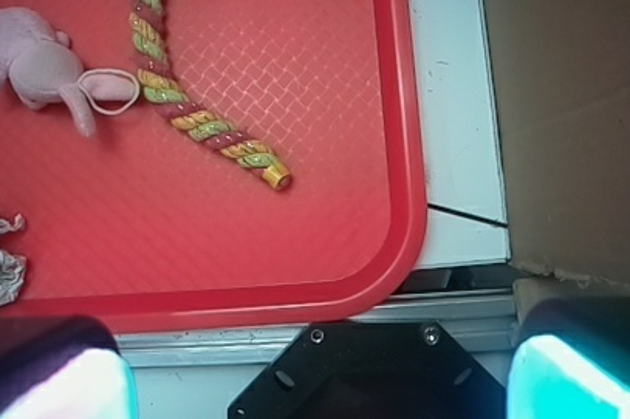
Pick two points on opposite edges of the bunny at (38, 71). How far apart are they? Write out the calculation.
True size ≈ 4.6 cm
Opposite edges: (20, 100), (64, 33)
Size in the image = √((64 - 20)² + (100 - 33)²) = 80 px
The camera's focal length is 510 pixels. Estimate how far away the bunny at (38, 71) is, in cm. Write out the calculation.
Distance from the camera = focal length × true size / size in the image = 510 × 4.6 / 80 = 29.3 cm
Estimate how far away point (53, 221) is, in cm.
28.7
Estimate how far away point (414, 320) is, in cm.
28.2
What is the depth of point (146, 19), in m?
0.29
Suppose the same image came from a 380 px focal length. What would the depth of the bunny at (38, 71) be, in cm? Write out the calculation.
Distance from the camera = focal length × true size / size in the image = 380 × 4.6 / 80 = 21.8 cm
